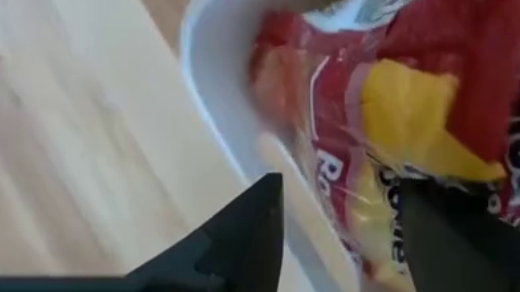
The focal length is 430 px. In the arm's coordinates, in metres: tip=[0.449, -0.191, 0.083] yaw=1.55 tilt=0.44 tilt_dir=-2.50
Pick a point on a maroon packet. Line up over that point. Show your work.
Maroon packet: pixel (443, 144)
Spot straight below the gripper: (343, 191)
Offset right in the image ≈ 0.023 m
Offset up in the image ≈ 0.014 m
Image right, in the arm's axes = (cos(yaw), sin(yaw)) = (cos(1.55), sin(1.55)) = (0.021, 1.000)
Image up, in the arm's axes = (-sin(yaw), cos(yaw)) = (-1.000, 0.021)
Move = offset right · image right + offset up · image up = 0.023 · (0.021, 1.000) + 0.014 · (-1.000, 0.021) = (-0.014, 0.023) m
New position = tip + move = (0.449, -0.191) + (-0.014, 0.023) = (0.435, -0.168) m
Distance to move = √((-0.014)² + 0.023²) = 0.027 m
Lined up already (within 0.02 m)? 0.027 ≥ 0.02, so no
